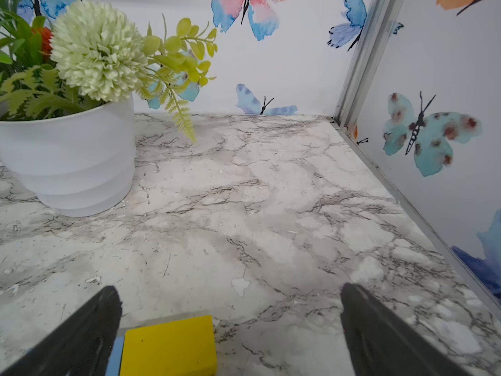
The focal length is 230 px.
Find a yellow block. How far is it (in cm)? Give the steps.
Location: (168, 349)
Edge pixels: (124, 345), (214, 345)
Size in the image = 214 - 124 = 90 px
Actual size ~ 6.0 cm
Depth = focal length * actual size / size in the image = 230 * 6.0 / 90 = 15.3 cm
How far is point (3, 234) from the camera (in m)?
0.23
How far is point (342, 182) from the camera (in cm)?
31.7
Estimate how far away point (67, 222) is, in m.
0.24
